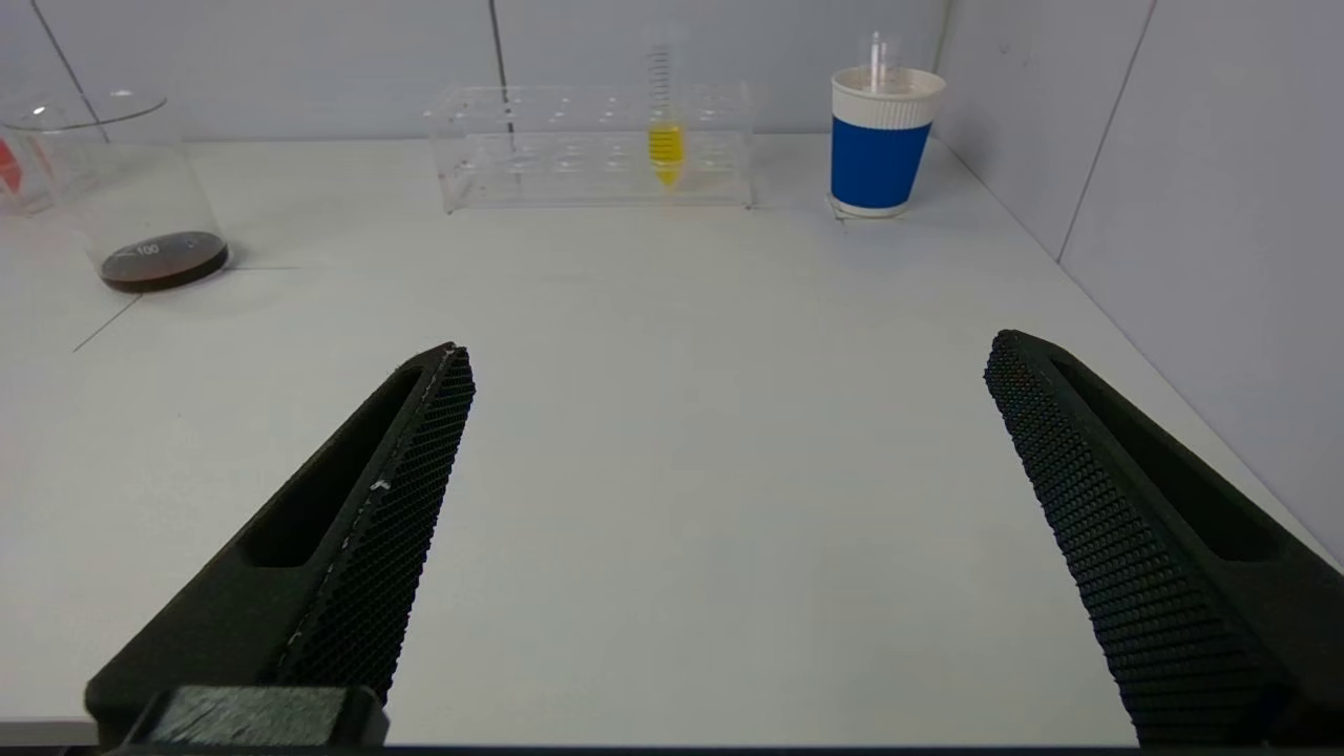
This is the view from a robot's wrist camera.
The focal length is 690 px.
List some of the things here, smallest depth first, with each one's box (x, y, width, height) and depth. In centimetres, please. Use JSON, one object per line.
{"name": "clear glass beaker", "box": [3, 89, 226, 203], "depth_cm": 38.7}
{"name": "blue paper cup", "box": [831, 67, 114, 150], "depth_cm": 46.1}
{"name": "clear plastic tube", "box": [645, 26, 40, 163], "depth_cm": 50.5}
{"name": "clear test tube rack", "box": [425, 84, 328, 129], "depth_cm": 57.4}

